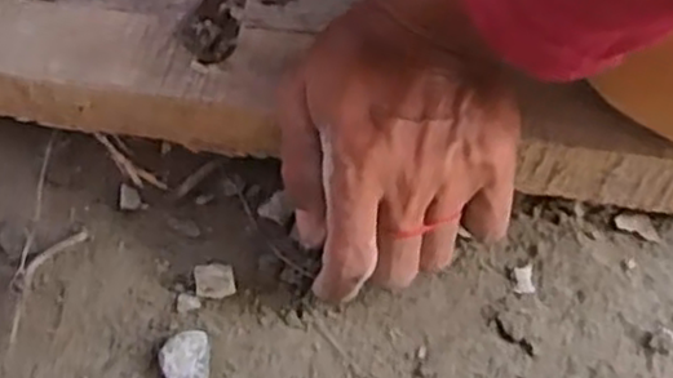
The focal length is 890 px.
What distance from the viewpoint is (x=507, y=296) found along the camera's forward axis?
1.410ft

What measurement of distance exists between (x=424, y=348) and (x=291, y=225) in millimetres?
88

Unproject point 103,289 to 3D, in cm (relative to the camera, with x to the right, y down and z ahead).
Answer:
(-11.1, 4.8, 41.6)

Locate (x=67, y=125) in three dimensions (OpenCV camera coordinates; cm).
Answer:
(-14.0, -3.3, 45.2)

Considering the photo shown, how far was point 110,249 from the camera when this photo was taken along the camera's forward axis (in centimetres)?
42.8

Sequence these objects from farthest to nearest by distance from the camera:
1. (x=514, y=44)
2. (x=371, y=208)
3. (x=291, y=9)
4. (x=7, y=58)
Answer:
(x=291, y=9) → (x=7, y=58) → (x=371, y=208) → (x=514, y=44)

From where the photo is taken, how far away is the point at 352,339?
41.4cm

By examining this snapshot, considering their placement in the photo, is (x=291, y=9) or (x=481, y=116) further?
(x=291, y=9)

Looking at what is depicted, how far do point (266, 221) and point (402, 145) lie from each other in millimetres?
93

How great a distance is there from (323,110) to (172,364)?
5.12 inches

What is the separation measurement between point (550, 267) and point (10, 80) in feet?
0.92

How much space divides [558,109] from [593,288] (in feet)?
0.28

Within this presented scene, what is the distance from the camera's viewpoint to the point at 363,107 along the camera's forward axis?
379 millimetres

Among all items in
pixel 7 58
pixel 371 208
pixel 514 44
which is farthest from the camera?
pixel 7 58

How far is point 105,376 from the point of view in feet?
1.29

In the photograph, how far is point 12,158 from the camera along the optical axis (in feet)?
1.50

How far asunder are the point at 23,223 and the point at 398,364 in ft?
0.64

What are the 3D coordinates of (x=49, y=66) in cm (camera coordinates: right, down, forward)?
(-14.3, -6.1, 43.1)

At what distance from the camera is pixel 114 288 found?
0.42 meters

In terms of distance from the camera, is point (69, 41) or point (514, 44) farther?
point (69, 41)

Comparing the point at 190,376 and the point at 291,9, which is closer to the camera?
the point at 190,376

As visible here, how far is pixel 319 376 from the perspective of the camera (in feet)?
1.32

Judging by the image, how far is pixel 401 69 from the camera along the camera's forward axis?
393 mm
